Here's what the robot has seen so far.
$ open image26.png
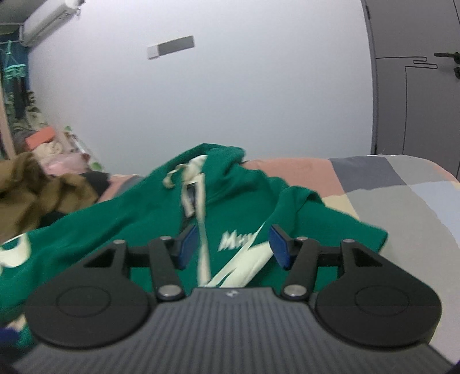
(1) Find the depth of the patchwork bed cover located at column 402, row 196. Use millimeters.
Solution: 325mm.
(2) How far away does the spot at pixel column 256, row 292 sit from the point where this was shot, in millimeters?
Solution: 56mm.
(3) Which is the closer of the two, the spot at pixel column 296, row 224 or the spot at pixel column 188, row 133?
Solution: The spot at pixel column 296, row 224.
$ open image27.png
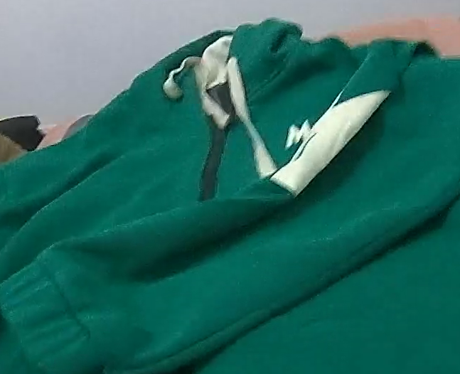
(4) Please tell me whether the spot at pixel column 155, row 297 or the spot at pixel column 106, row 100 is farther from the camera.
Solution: The spot at pixel column 106, row 100.
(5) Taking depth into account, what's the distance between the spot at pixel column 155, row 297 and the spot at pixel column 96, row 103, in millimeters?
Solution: 1536mm.
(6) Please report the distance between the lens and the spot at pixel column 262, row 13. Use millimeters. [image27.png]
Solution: 1609mm.
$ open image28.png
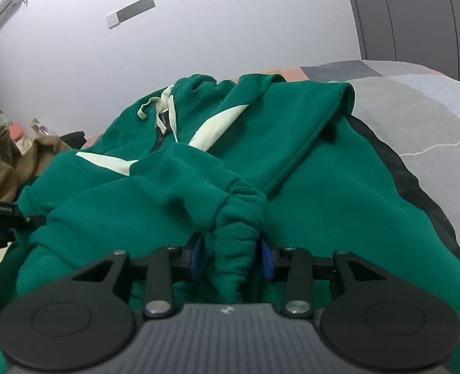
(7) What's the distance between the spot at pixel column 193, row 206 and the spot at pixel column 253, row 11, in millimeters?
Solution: 1492mm.
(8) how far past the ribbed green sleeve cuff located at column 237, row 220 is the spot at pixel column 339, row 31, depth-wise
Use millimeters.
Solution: 1074mm.
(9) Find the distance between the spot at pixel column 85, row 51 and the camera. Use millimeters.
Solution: 1203mm.
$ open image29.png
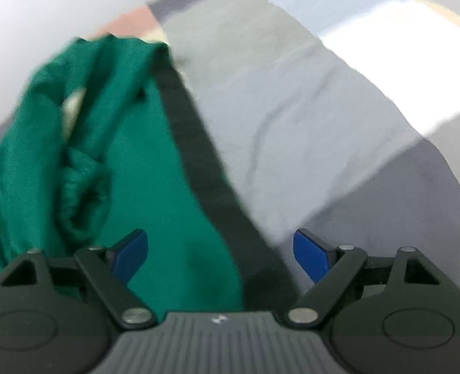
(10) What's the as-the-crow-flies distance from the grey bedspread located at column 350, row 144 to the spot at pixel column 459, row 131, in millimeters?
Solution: 93mm.
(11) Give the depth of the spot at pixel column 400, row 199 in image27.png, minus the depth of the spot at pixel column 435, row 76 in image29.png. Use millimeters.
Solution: 151mm.
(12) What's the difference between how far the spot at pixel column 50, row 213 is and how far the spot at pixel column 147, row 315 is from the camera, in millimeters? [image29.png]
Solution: 157mm.
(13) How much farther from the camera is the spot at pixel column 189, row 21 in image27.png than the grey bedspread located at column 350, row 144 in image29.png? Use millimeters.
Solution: 1434mm.
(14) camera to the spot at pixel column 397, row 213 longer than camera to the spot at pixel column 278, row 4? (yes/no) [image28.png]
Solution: No.
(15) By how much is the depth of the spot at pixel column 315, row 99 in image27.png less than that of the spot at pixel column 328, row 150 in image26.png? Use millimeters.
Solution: 979mm.
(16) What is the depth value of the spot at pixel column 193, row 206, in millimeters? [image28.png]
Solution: 129mm.
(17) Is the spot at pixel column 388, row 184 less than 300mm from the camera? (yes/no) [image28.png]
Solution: Yes.
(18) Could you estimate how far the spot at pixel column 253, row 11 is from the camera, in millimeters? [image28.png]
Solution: 1151mm.
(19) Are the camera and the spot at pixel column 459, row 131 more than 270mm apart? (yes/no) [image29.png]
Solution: No.
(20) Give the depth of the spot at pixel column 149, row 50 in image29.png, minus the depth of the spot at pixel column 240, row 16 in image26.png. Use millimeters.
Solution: -833mm.
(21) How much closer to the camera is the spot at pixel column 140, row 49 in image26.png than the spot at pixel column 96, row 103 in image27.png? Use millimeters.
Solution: 542mm.
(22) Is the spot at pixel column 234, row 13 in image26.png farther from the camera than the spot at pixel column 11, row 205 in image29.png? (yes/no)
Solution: Yes.
